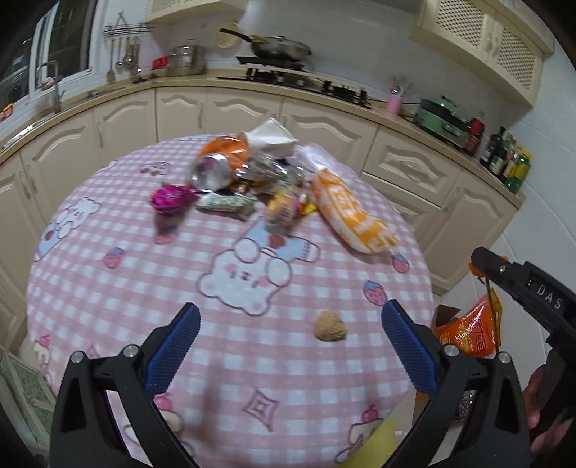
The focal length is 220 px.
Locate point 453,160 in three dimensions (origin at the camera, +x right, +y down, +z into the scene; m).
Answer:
(0.670, -0.333, 0.683)

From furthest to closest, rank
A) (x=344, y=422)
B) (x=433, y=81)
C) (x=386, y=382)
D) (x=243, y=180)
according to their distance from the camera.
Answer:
1. (x=433, y=81)
2. (x=243, y=180)
3. (x=386, y=382)
4. (x=344, y=422)

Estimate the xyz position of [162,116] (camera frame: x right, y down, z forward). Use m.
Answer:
(-0.741, -0.731, 0.988)

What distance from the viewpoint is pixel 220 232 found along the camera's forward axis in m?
0.23

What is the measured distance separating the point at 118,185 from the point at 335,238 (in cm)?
33.4

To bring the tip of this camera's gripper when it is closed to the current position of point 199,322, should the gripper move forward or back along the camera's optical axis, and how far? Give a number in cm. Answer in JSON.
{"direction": "back", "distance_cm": 2.2}

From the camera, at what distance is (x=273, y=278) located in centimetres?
20.6

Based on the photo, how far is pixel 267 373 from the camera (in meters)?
0.14

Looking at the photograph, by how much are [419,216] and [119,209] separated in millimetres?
1072

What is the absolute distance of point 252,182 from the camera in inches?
11.82

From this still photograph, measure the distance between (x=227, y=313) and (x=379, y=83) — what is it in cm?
143.2

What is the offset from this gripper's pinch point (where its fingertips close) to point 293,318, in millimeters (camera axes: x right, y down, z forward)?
(4, 30, 50)

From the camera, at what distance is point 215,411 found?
0.372 feet

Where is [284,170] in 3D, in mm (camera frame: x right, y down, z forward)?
(-7, -88, 265)

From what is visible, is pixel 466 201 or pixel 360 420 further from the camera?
pixel 466 201

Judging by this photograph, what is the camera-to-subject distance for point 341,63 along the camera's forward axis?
1.00m

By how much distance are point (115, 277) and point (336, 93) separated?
1.17 m

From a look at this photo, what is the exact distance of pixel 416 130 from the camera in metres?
0.70

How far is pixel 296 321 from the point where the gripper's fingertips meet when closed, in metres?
0.06

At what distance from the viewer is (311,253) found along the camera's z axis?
23.7 centimetres

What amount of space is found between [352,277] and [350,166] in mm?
776

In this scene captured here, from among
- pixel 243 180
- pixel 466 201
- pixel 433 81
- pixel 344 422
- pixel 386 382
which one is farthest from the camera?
pixel 433 81

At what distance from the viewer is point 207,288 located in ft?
0.60

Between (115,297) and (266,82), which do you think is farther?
(266,82)

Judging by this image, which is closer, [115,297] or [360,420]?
[360,420]

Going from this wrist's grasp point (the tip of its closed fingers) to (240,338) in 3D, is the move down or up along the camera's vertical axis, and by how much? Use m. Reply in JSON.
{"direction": "down", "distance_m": 0.041}

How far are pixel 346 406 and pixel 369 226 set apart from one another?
0.584ft
